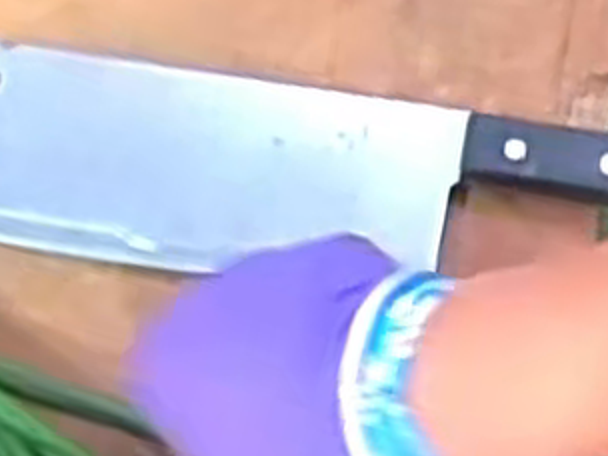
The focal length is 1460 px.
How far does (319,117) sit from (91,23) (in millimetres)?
88

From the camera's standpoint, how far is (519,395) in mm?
344

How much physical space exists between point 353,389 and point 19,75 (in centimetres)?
20.0

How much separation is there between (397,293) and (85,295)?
0.142 metres

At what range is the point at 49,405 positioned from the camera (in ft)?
1.551

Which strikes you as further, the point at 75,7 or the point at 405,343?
the point at 75,7

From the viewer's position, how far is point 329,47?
1.661 ft

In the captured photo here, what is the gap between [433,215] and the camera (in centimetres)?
48.5

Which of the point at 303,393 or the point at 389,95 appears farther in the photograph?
the point at 389,95

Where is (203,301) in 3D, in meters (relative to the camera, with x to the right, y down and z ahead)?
(-0.028, 0.020, 0.408)

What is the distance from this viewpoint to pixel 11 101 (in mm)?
502

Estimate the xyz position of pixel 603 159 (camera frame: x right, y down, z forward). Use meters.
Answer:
(0.098, -0.023, 0.475)

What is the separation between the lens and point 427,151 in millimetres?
490

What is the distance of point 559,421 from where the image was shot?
34.2 centimetres

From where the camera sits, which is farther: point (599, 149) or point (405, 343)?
point (599, 149)

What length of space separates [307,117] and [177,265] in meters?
0.067

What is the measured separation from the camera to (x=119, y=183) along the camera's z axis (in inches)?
19.49

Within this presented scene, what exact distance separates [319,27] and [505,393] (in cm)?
20.2

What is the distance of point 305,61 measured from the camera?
0.503 meters

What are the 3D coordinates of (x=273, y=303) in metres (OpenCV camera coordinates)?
(-0.008, 0.020, 0.396)

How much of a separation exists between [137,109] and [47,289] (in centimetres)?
6.9
